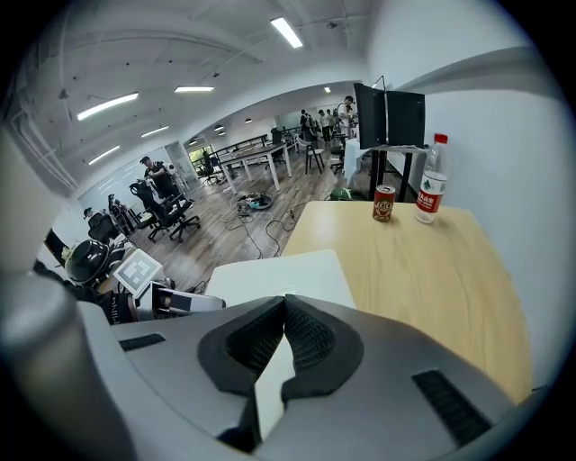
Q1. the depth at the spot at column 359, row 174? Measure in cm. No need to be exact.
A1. 232 cm

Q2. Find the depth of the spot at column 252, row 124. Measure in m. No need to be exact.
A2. 4.69 m

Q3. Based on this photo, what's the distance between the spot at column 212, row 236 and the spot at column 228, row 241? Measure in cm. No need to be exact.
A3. 37 cm

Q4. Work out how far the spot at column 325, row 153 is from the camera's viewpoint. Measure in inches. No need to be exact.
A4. 158 in

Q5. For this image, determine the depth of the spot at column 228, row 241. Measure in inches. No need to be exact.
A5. 64 in

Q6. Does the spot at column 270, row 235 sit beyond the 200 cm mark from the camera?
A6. no

